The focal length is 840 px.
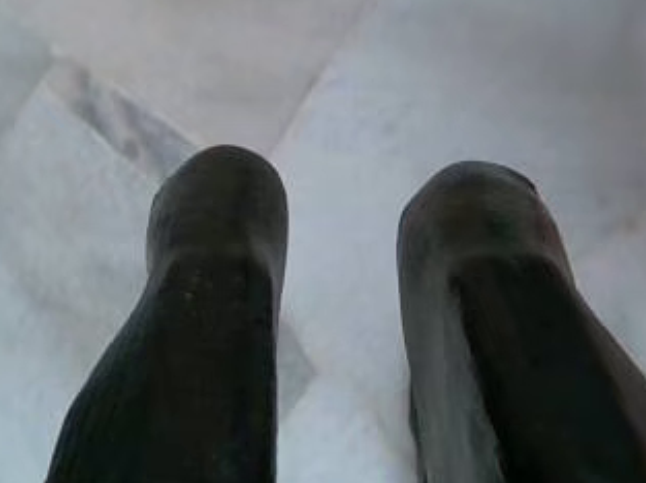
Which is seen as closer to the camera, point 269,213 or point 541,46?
point 269,213

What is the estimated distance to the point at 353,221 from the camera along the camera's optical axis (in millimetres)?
664

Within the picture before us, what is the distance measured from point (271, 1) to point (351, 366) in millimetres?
300

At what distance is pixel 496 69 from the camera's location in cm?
65.7

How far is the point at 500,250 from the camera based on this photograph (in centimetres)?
8.0

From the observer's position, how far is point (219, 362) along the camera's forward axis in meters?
0.07

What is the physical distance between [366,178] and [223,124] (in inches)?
4.85

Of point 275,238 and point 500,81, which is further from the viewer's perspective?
point 500,81

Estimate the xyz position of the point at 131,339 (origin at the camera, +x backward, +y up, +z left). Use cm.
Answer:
(-7.2, -0.8, 1.6)

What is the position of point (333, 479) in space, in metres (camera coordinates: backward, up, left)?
(-0.655, -0.180, -0.008)

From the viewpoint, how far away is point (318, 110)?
0.67 m

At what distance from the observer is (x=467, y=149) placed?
0.66 metres

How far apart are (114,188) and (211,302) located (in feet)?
2.07

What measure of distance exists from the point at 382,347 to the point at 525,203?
57.1cm

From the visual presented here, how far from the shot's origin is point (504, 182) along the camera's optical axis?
97 millimetres

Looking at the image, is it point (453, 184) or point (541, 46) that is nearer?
point (453, 184)

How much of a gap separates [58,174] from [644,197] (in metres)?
0.46

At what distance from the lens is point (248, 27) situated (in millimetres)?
673

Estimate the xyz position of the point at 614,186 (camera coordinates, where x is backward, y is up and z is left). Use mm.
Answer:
(-645, 43, -221)

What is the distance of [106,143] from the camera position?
680 mm

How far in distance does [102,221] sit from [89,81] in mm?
118
